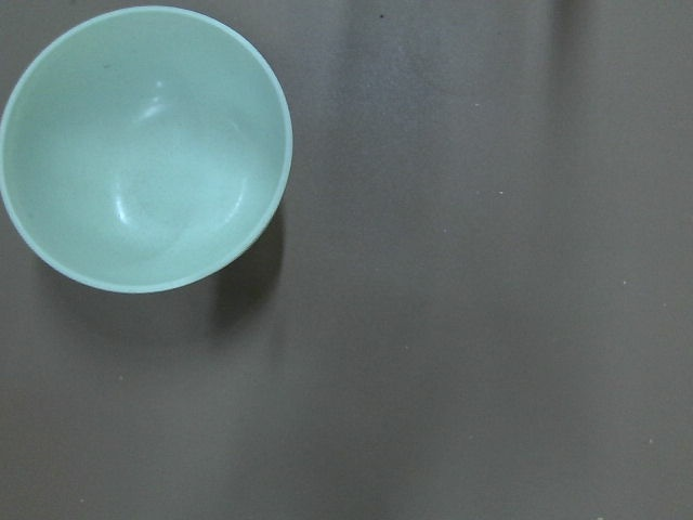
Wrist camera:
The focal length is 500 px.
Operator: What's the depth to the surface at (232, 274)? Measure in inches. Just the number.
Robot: 10.8
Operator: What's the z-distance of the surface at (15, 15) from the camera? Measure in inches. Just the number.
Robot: 11.6
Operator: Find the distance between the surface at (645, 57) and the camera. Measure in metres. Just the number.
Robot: 0.290
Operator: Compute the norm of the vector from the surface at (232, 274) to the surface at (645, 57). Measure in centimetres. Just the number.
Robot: 26.9
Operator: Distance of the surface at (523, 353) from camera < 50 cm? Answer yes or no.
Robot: yes
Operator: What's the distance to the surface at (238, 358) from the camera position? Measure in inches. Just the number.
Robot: 10.6
